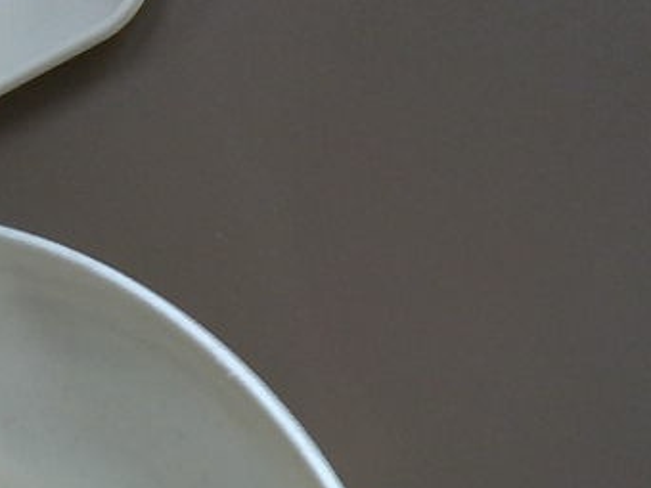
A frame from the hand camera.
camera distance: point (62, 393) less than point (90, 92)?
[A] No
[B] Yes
[B] Yes
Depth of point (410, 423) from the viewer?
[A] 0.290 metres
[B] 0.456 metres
[A] 0.290 metres
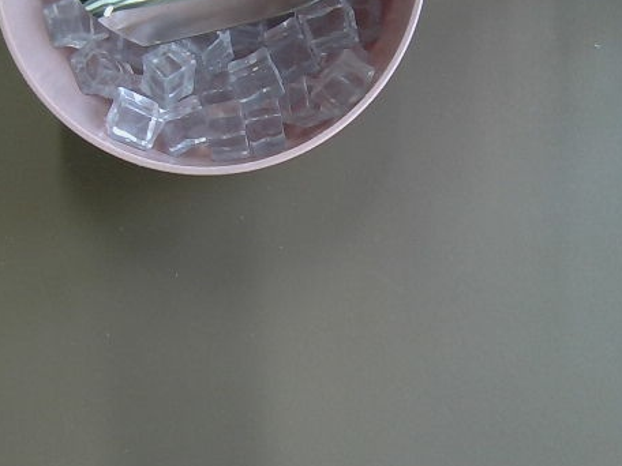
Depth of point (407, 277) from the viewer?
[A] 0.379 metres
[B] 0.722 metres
[A] 0.379 metres
